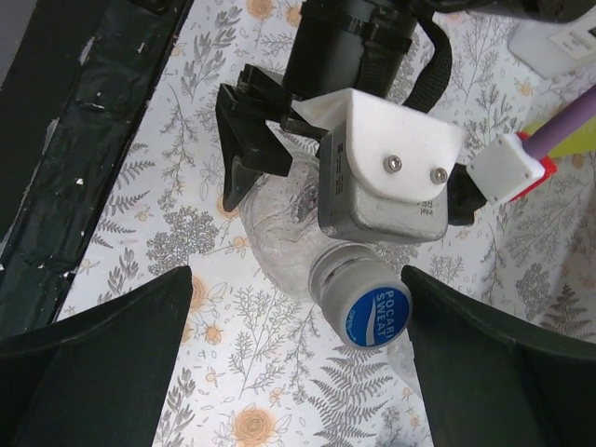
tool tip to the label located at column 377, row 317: 4 cm.
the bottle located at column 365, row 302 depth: 12 cm.
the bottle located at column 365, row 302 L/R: Right.
